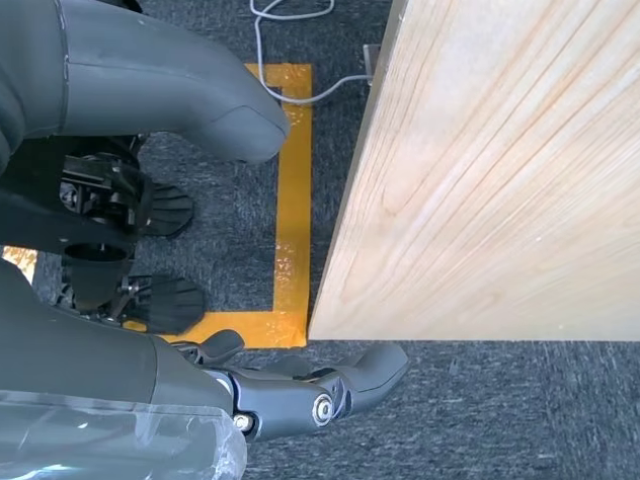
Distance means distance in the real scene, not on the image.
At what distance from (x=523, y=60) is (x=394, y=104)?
50 mm

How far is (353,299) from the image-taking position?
1.640 ft

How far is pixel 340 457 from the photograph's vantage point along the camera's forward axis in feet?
2.264

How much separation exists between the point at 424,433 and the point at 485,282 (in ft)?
1.260

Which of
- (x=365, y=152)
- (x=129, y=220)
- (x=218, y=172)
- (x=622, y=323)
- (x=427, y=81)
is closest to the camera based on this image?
(x=427, y=81)

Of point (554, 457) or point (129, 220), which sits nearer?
point (129, 220)

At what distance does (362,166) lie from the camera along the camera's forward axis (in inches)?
9.35

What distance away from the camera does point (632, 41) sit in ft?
0.533

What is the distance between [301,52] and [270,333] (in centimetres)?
62.6

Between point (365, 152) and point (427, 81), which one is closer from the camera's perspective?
point (427, 81)

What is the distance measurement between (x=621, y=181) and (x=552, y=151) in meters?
0.064

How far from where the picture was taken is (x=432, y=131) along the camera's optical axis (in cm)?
20.9

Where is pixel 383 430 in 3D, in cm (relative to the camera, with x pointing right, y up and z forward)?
(10.1, -31.0, 71.0)

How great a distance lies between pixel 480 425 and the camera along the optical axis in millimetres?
724

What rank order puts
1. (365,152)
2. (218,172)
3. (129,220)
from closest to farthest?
1. (365,152)
2. (129,220)
3. (218,172)

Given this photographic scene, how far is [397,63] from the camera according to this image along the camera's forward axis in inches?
6.57

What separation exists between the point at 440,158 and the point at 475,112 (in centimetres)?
3.7

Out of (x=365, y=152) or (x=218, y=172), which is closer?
(x=365, y=152)

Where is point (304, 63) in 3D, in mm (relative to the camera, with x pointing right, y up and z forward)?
(-37, 390, 966)

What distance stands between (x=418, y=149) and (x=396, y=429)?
609 millimetres

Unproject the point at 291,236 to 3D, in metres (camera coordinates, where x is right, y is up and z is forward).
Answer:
(-0.056, 0.006, 0.821)

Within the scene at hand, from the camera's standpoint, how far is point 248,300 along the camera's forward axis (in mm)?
771

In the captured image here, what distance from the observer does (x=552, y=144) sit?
22.2 cm
